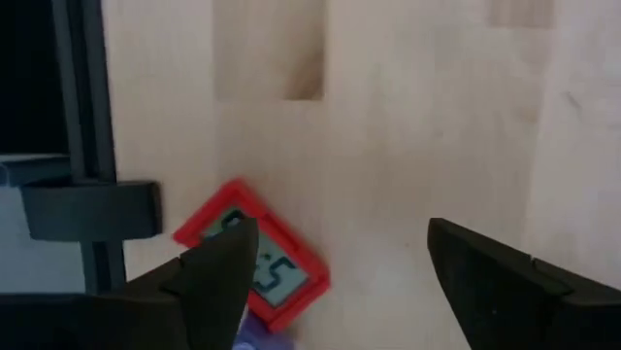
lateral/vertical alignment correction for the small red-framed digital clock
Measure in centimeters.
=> left 2.0; down 3.7
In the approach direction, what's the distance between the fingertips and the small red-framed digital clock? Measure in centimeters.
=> 2.4
